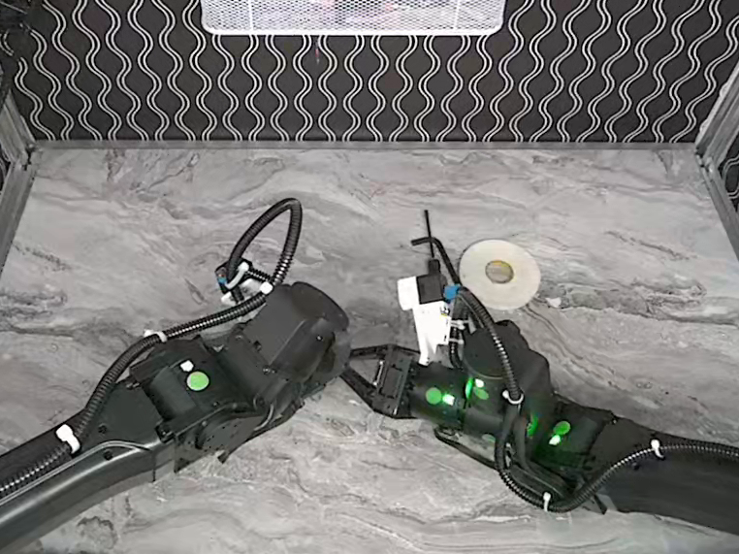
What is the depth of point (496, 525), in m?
0.847
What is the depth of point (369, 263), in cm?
107.5
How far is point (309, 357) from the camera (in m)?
0.568
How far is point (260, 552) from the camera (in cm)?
82.7
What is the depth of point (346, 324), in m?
0.581
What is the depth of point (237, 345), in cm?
56.8
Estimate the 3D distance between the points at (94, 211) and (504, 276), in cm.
63.8
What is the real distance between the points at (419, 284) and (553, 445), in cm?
19.5
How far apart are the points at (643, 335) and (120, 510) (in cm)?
72.1
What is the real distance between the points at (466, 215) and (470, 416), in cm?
51.2
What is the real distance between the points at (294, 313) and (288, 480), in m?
0.411
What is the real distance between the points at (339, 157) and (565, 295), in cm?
42.0
